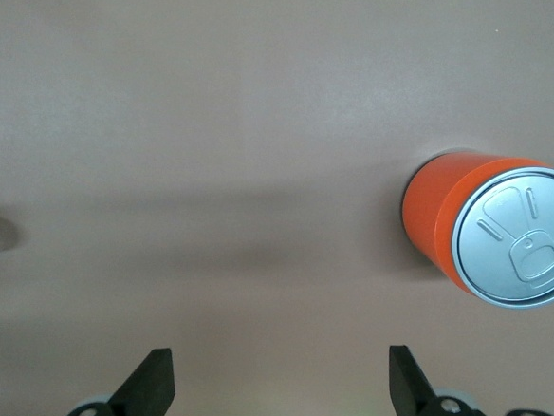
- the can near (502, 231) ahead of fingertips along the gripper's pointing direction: 25.1 centimetres
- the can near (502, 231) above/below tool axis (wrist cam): up 1.6 centimetres
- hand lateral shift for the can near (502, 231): right 23.5 centimetres
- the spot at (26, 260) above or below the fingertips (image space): above
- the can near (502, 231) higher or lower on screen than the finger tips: higher
